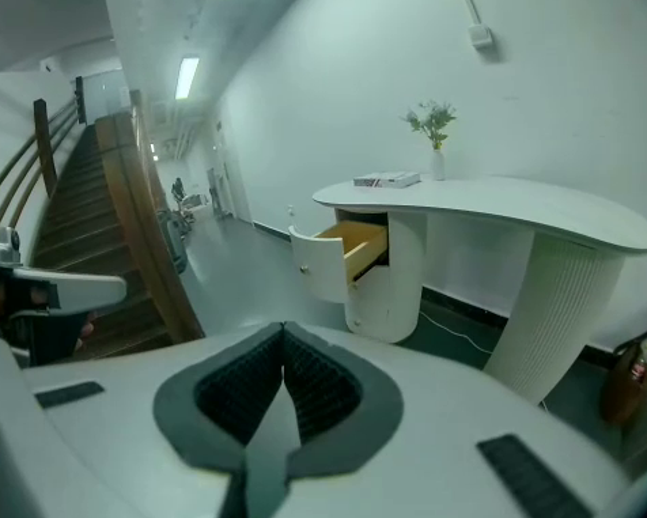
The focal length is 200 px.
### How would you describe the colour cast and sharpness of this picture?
Greenish tint, slightly soft

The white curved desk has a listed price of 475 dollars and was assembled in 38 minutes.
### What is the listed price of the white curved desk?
The white curved desk has a listed price of 475 dollars.

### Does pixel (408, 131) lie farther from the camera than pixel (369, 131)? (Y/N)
N.

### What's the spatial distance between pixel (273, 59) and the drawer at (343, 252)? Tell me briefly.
The distance is about 191.8 centimeters.

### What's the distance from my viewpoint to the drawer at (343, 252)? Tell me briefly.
Estimated at 58.7 centimeters.

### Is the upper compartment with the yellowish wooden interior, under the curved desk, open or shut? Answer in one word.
Open

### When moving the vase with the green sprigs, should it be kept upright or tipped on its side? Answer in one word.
Upright

